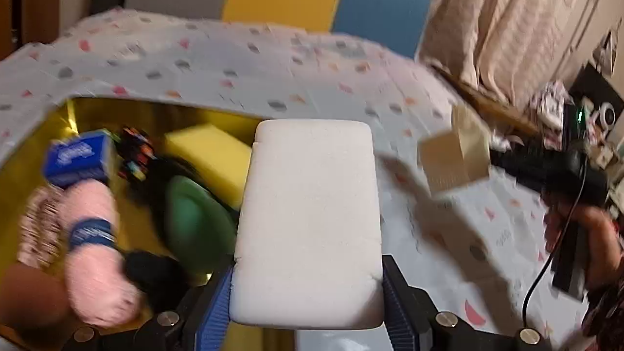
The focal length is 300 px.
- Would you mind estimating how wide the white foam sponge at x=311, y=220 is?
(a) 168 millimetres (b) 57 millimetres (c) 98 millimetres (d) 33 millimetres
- b
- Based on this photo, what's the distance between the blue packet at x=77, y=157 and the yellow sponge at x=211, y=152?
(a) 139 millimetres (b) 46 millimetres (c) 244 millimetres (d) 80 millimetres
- a
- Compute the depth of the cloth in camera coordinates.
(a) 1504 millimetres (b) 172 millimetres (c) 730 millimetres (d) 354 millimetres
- d
